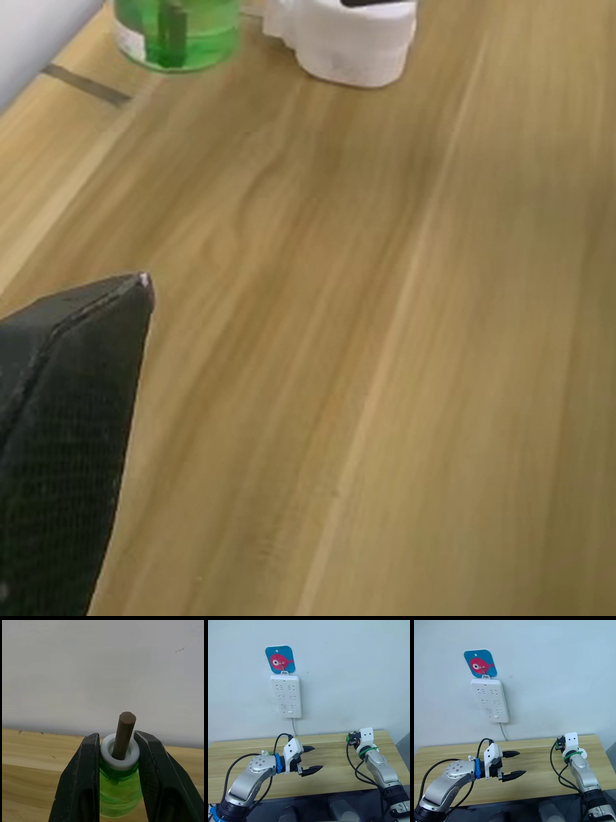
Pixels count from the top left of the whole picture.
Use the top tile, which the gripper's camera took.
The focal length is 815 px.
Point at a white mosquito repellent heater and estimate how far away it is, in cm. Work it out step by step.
Position in the image: (345, 38)
Endpoints: (262, 7), (406, 52)
Span in the image = √((406 - 262)² + (52 - 7)²) = 151 px
Actual span ≈ 7.8 cm
Depth = focal length × actual span / span in the image = 815 × 7.8 / 151 = 42.1 cm
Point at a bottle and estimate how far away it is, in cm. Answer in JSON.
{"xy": [172, 20], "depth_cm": 26.5}
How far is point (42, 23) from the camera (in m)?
0.413
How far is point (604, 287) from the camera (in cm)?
32.1
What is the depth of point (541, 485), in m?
0.262
